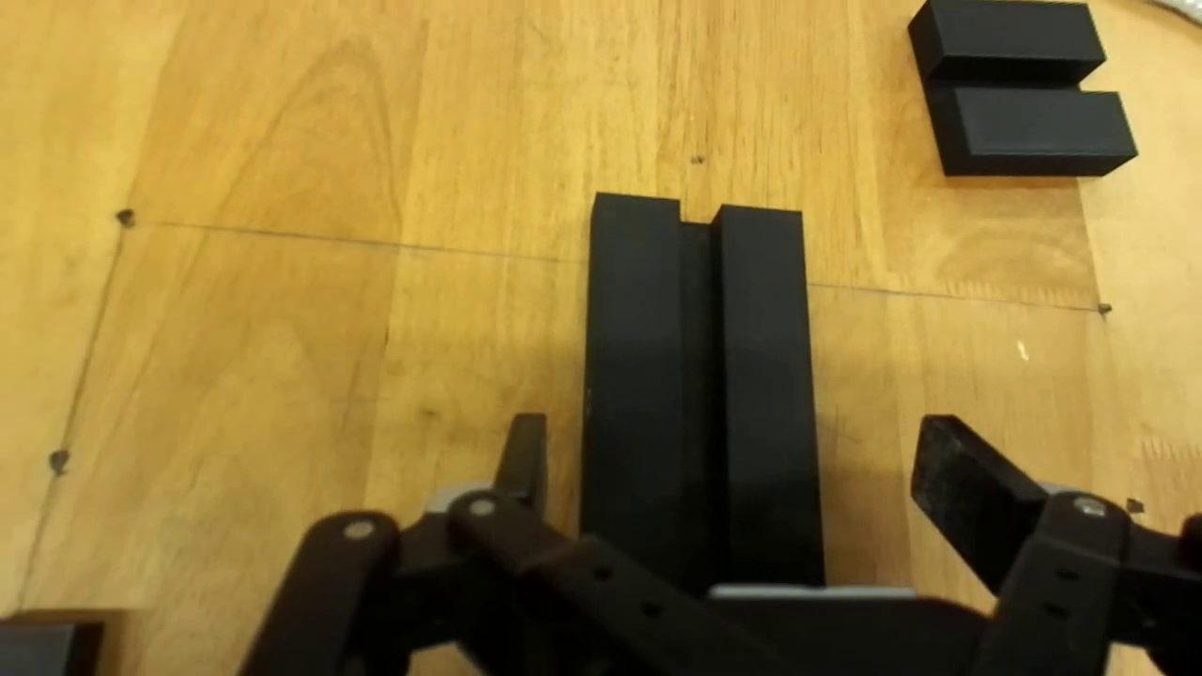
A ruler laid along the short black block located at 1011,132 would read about seven centimetres.
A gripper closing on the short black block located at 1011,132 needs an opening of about three centimetres.
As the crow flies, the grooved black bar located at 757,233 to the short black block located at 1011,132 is ten centimetres.
